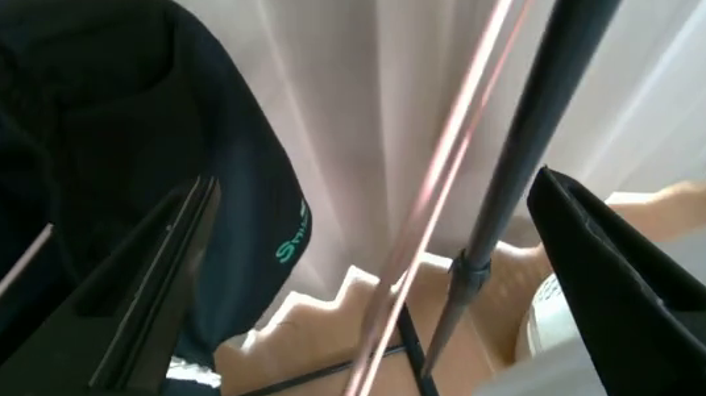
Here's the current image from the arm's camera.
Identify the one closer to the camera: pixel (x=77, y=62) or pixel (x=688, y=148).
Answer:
Pixel (x=77, y=62)
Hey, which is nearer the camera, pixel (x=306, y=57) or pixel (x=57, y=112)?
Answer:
Pixel (x=57, y=112)
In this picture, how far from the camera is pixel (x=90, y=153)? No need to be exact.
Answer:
Approximately 23 cm
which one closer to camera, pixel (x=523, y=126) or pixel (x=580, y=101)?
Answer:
Pixel (x=523, y=126)
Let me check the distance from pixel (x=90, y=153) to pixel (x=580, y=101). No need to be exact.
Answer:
Approximately 73 cm
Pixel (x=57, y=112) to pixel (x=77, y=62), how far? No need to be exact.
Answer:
Approximately 3 cm
